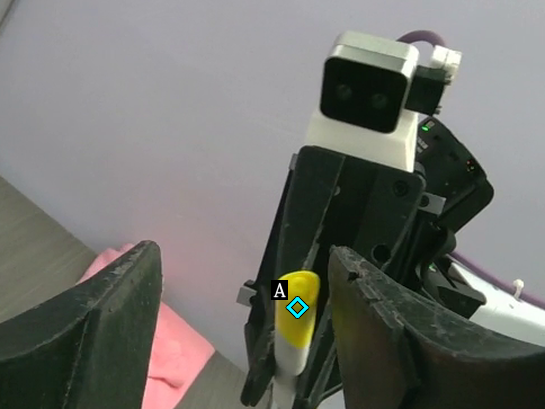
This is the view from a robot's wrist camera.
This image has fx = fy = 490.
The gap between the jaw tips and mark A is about 24mm.
